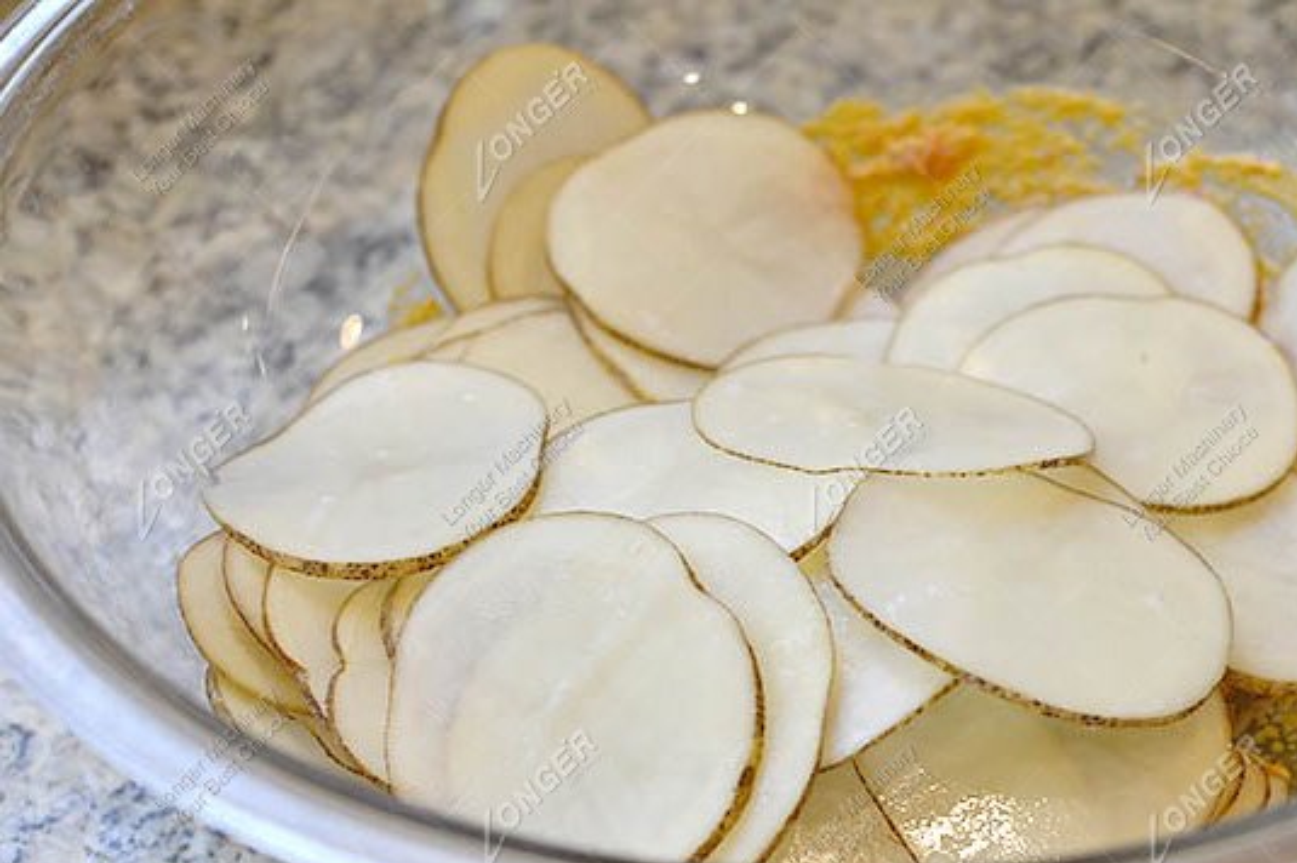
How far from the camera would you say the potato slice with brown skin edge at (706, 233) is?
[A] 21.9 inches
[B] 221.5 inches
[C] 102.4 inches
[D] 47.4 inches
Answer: [A] 21.9 inches
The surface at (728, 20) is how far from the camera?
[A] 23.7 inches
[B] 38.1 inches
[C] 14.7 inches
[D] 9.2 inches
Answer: [A] 23.7 inches
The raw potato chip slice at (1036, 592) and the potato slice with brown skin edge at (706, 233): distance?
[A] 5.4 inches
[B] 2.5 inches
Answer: [A] 5.4 inches
